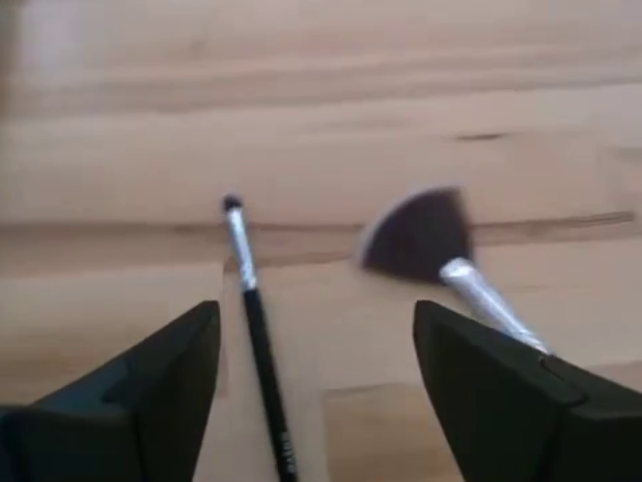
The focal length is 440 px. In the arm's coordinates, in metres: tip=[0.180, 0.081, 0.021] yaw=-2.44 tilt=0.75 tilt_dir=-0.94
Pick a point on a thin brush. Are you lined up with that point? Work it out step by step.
Thin brush: pixel (255, 336)
Where the gripper would land if lowered vertically: (305, 347)
Gap right in the image ≈ -0.016 m
Gap up in the image ≈ 0.003 m
Image right, in the arm's axes = (cos(yaw), sin(yaw)) = (cos(-2.44), sin(-2.44)) = (-0.764, -0.645)
Image up, in the arm's axes = (-sin(yaw), cos(yaw)) = (0.645, -0.764)
Move = gap right · image right + gap up · image up = -0.016 · (-0.764, -0.645) + 0.003 · (0.645, -0.764) = (0.014, 0.008) m
Target = tip + move = (0.180, 0.081) + (0.014, 0.008) = (0.194, 0.089) m
Length of the move = √(0.014² + 0.008²) = 0.016 m
Lined up (within 0.02 m)? 0.016 < 0.02, so yes
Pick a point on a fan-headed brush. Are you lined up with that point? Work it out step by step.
Fan-headed brush: pixel (437, 257)
Where the gripper would land if lowered vertically: (305, 347)
Gap right in the image ≈ 0.047 m
Gap up in the image ≈ 0.031 m
Image right, in the arm's axes = (cos(yaw), sin(yaw)) = (cos(-2.44), sin(-2.44)) = (-0.764, -0.645)
Image up, in the arm's axes = (-sin(yaw), cos(yaw)) = (0.645, -0.764)
Move = gap right · image right + gap up · image up = 0.047 · (-0.764, -0.645) + 0.031 · (0.645, -0.764) = (-0.016, -0.054) m
Target = tip + move = (0.180, 0.081) + (-0.016, -0.054) = (0.164, 0.027) m
Length of the move = √((-0.016)² + (-0.054)²) = 0.056 m
Lined up (within 0.02 m)? 0.056 ≥ 0.02, so no
